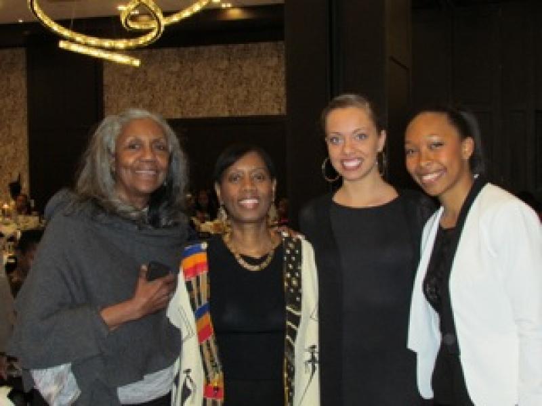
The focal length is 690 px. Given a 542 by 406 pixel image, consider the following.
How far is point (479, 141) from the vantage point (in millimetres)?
2354

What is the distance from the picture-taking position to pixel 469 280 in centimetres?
214

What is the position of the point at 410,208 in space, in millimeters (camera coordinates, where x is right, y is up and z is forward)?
(501, -21, 2484)

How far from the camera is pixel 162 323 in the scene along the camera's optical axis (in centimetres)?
230

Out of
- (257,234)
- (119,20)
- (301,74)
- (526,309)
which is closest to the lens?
(526,309)

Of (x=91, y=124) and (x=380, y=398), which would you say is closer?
(x=380, y=398)

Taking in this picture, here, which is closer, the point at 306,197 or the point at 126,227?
the point at 126,227

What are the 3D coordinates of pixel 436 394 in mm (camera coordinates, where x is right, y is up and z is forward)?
(550, -638, 2293)

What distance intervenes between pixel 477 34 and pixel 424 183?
8.97 metres

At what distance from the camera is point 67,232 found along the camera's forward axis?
6.97 feet

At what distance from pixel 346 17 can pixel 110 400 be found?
345 cm

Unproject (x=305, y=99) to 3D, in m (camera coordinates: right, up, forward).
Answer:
(0.24, 0.73, 4.86)

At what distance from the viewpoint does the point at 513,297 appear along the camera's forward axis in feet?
6.72

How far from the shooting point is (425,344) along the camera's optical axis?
2314 millimetres

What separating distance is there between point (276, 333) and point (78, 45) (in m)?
7.87

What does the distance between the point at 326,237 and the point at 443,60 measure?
879cm

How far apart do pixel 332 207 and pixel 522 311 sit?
2.57ft

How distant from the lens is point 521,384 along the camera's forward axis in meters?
2.05

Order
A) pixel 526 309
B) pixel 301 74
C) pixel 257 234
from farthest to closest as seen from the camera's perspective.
pixel 301 74 → pixel 257 234 → pixel 526 309

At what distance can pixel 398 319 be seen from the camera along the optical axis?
2.38 metres

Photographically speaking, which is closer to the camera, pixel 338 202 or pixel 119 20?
pixel 338 202

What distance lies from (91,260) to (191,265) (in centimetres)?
36

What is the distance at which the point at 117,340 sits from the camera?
215 cm
